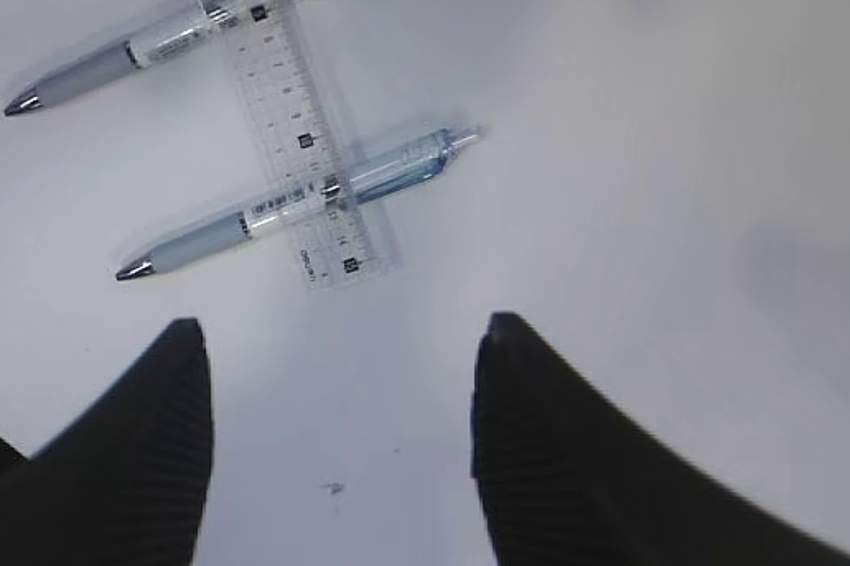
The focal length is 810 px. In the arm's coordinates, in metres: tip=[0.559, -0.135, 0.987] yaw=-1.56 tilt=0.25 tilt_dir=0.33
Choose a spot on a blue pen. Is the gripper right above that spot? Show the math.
Blue pen: pixel (419, 160)
Where the gripper would land: (366, 140)
Offset right in the picture: about 0.019 m
Offset up in the picture: about -0.006 m
Picture right, in the arm's axes = (cos(yaw), sin(yaw)) = (cos(-1.56), sin(-1.56)) = (0.011, -1.000)
Picture up, in the arm's axes = (-sin(yaw), cos(yaw)) = (1.000, 0.011)
Move = offset right * picture right + offset up * picture up = 0.019 * (0.011, -1.000) + (-0.006) * (1.000, 0.011) = (-0.006, -0.019) m
Goal = tip + move = (0.559, -0.135) + (-0.006, -0.019) = (0.553, -0.154) m
Distance to move = sqrt((-0.006)^2 + (-0.019)^2) = 0.01992 m
Lined up (within 0.02 m)? 0.01992 < 0.02, so yes
